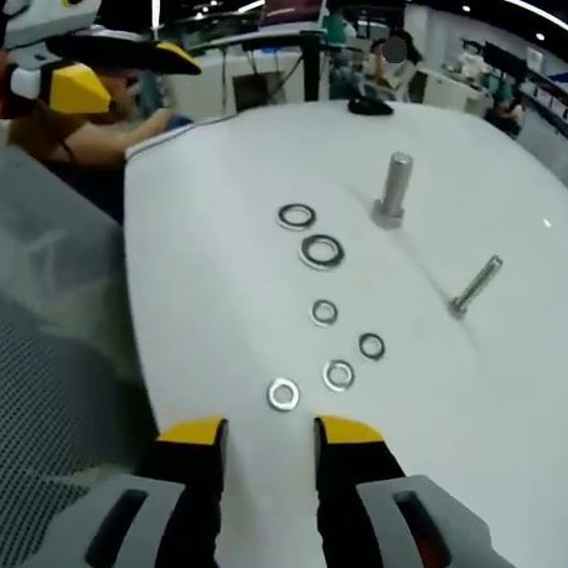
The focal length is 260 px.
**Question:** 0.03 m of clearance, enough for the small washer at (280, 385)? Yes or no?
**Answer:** Yes

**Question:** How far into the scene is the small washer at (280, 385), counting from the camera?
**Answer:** The range from the camera to the small washer at (280, 385) is 0.149 m.

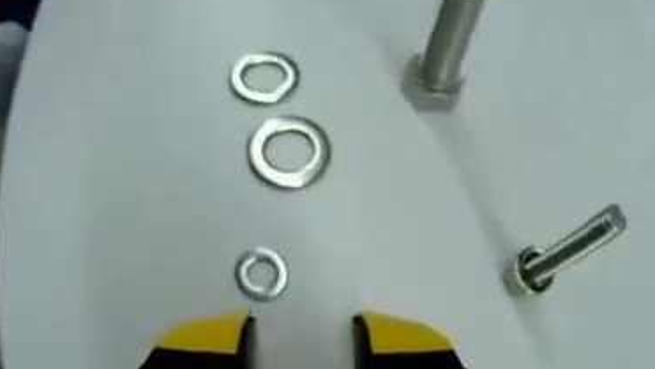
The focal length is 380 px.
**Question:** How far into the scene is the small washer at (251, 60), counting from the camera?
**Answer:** The range from the camera to the small washer at (251, 60) is 0.196 m.

